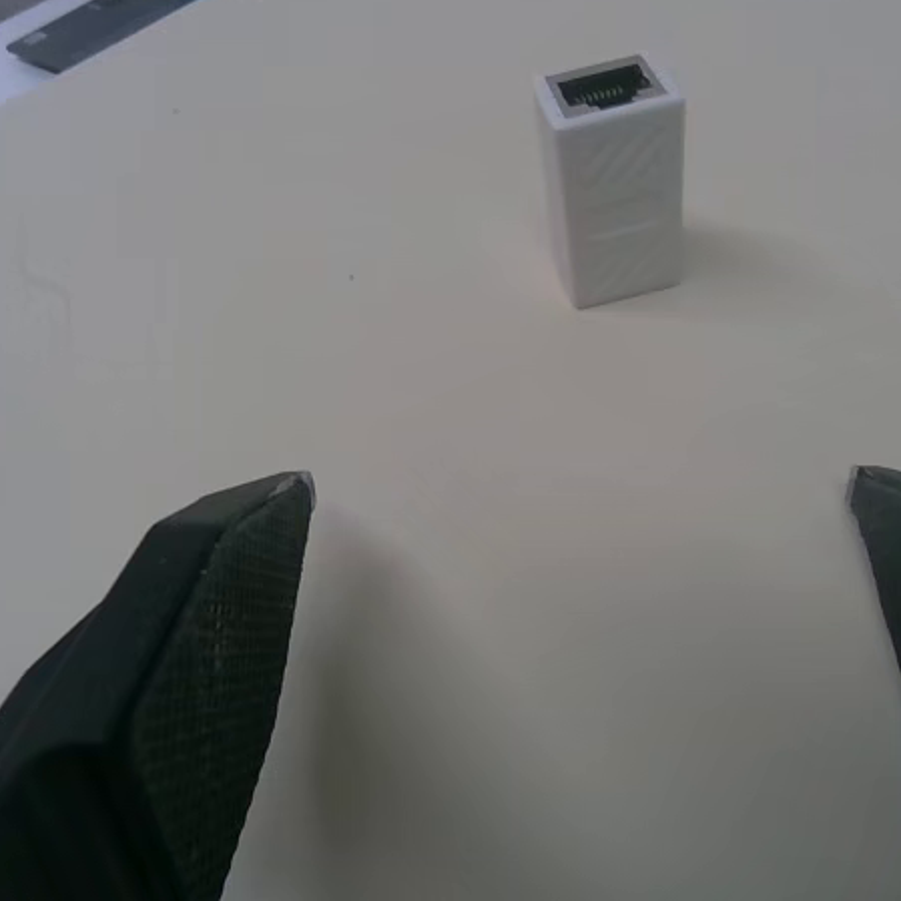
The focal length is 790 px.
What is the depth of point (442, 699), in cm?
10.2
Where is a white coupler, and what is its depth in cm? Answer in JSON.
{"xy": [609, 179], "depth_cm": 13.0}
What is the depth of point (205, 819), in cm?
6.6
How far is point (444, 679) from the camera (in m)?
0.103
